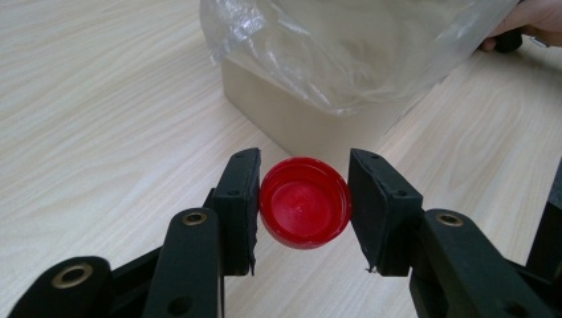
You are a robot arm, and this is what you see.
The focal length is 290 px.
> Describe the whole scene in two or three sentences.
A black two-jaw gripper holds a round red plastic cap above a pale wood-grain surface. Beyond it is a pale container lined with a clear plastic bag. Part of a person's hand is visible at the upper right, holding something black.
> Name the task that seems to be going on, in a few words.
Putting a cap into a lined bin
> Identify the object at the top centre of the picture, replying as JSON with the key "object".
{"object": "pale bin with a clear plastic liner"}
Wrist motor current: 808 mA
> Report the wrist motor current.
808 mA
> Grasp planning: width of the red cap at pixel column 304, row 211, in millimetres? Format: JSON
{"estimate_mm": 28}
